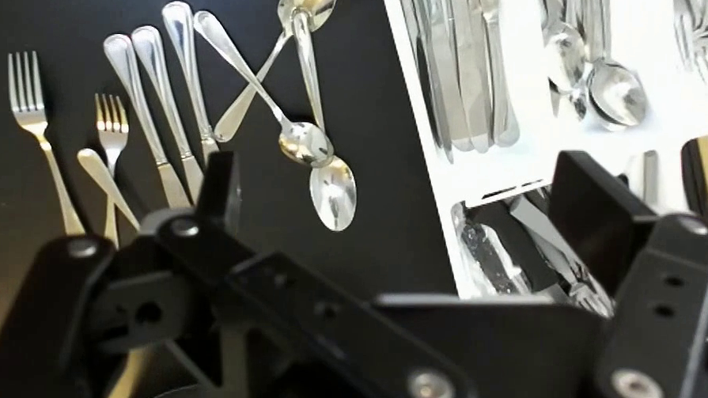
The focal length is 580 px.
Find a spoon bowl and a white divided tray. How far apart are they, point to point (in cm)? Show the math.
Spoon bowl: at (331, 179), depth ≈ 51.2 cm
White divided tray: at (693, 111), depth ≈ 46.7 cm
Offset in the image plane ≈ 29.4 cm
Depth offset = 51.2 - 46.7 = 4.5 cm
Distance = sqrt(offset in the image plane^2 + depth offset^2) = sqrt(29.4^2 + 4.5^2) = 29.7 cm
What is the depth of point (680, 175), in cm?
47.4
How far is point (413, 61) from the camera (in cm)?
42.2
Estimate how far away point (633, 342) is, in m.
0.075
